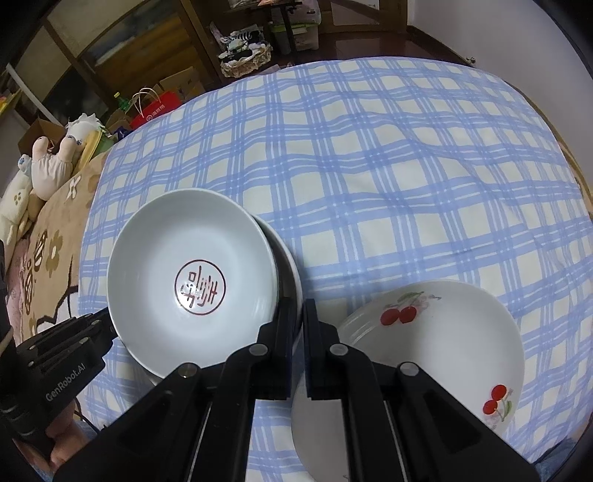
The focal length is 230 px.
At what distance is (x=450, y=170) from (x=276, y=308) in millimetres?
200

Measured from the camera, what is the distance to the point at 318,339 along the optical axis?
86 millimetres

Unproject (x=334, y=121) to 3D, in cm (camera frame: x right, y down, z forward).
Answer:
(4.5, -14.4, 23.5)

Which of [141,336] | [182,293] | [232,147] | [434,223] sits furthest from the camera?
[232,147]

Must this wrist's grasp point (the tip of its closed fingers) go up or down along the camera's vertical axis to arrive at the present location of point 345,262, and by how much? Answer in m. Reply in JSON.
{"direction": "up", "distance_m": 0.023}

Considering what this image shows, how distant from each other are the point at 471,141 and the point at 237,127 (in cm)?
29.7

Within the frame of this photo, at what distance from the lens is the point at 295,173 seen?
0.703 ft

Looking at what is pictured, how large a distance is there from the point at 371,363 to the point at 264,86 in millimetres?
362

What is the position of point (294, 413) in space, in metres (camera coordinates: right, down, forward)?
(-0.001, 0.109, 0.120)

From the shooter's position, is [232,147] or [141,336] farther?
[232,147]

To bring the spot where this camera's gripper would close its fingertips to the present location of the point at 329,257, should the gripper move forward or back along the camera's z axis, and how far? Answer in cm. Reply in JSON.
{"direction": "forward", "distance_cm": 5.6}

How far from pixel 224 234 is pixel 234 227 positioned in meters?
0.012

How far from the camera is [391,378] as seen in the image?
0.215ft

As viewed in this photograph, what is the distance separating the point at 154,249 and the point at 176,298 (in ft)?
0.128

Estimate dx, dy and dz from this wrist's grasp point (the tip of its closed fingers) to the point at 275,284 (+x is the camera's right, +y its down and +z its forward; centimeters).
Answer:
(-1.1, -1.7, -1.7)

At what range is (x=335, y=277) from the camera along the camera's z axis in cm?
18.0

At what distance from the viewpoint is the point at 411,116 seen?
0.716ft

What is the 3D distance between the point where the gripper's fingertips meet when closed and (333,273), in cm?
6.1

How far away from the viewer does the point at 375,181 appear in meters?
0.198

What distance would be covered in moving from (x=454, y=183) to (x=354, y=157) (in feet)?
0.341

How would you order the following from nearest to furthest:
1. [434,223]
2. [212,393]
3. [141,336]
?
[212,393], [141,336], [434,223]

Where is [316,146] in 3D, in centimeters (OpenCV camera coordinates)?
(2.2, -10.5, 22.6)

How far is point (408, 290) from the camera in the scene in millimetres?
136

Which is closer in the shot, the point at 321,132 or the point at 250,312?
the point at 250,312

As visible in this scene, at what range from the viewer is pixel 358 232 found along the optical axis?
0.605 feet

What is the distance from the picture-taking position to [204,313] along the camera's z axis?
0.480 feet

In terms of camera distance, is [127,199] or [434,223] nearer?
[434,223]
